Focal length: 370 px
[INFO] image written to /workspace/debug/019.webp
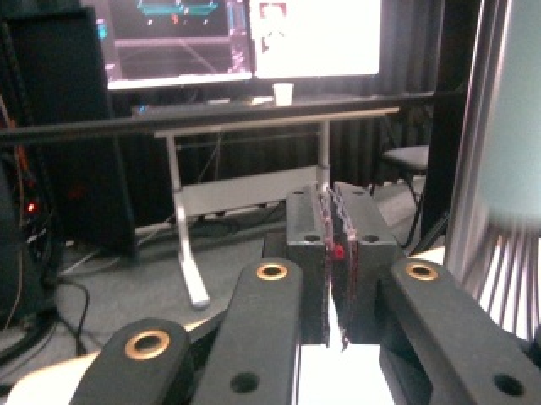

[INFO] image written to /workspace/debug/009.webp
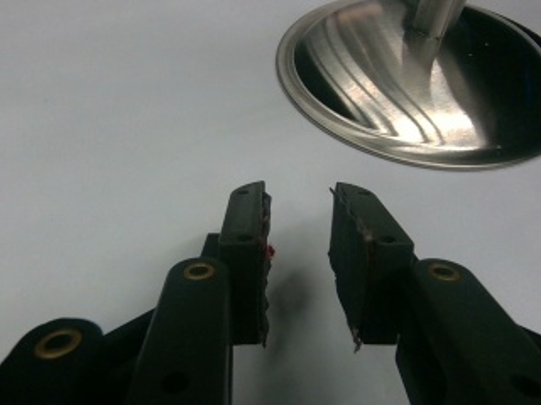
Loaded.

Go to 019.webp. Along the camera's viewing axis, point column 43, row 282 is 1.4 meters out.
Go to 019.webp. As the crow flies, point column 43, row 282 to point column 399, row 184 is 2.2 meters.
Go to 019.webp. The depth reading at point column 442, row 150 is 1.5 meters.
